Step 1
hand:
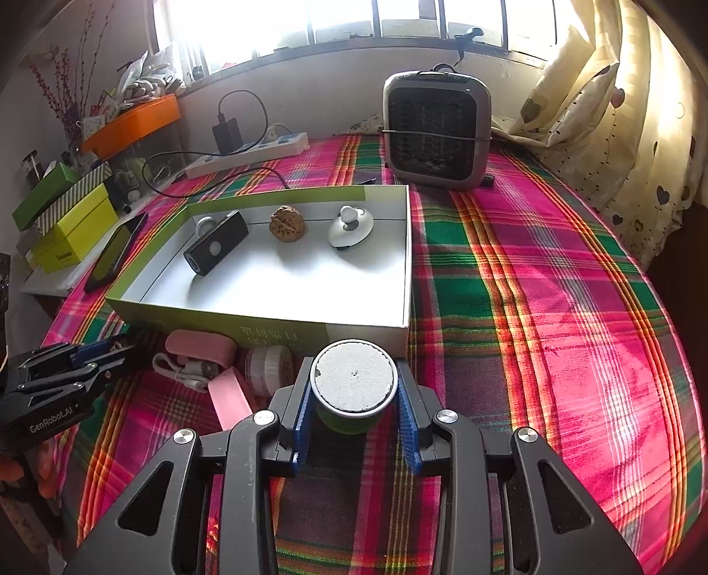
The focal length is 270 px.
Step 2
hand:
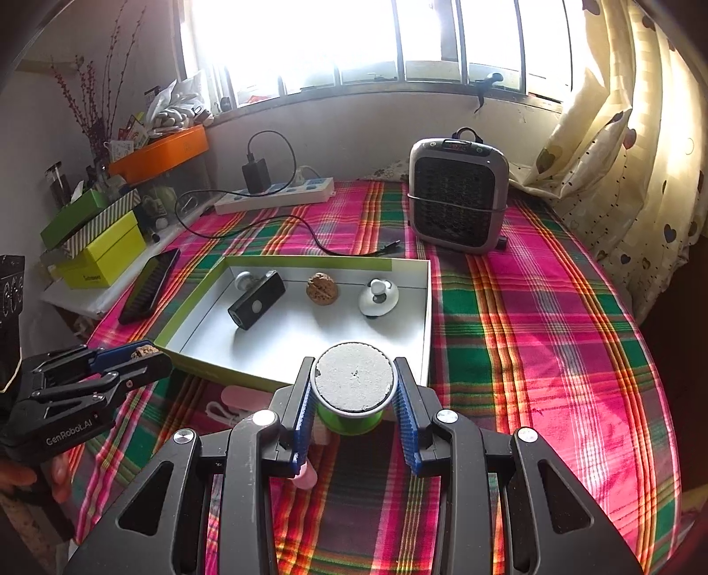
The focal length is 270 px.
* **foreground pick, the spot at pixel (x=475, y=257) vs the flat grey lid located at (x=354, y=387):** the flat grey lid located at (x=354, y=387)
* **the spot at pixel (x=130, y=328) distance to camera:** 28.2cm
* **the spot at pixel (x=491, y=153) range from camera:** 22.6cm
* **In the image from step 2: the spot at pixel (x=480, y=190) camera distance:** 25.0cm
